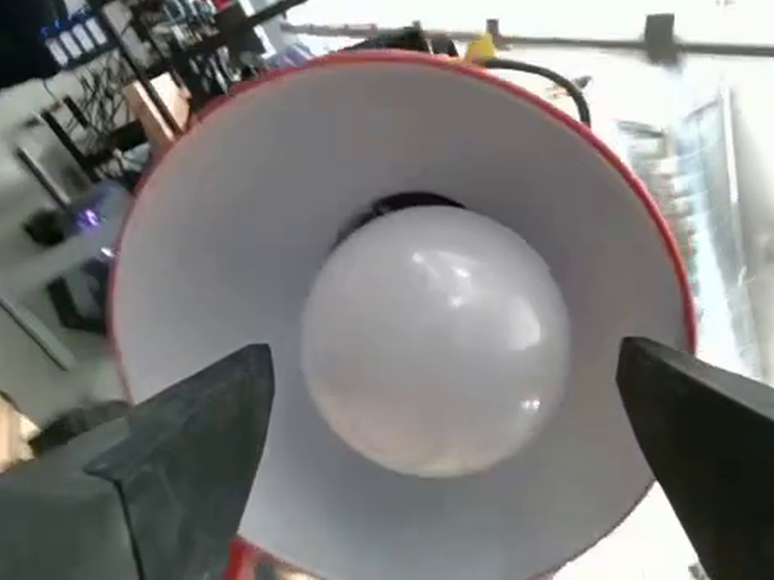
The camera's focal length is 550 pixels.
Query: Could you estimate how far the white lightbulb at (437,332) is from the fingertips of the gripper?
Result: ~0.8 centimetres
